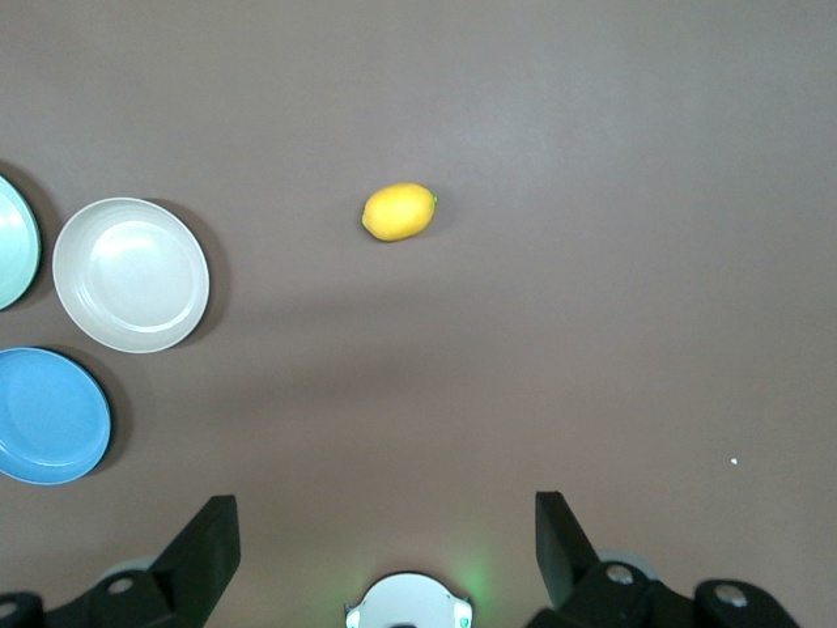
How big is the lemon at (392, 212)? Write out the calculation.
Physical size ≈ 9.3 cm
Edge pixels: (362, 223), (437, 198)
Apparent size = √((437 - 362)² + (223 - 198)²) = 79 px
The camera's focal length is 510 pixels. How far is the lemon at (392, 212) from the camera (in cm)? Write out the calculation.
Depth = focal length · physical size / apparent size = 510 · 9.3 / 79 = 60.0 cm
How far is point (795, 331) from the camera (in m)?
0.66
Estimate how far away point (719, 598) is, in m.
0.10
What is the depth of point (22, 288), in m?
0.65
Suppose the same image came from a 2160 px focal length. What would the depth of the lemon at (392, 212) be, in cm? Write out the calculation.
Depth = focal length · physical size / apparent size = 2160 · 9.3 / 79 = 254.3 cm
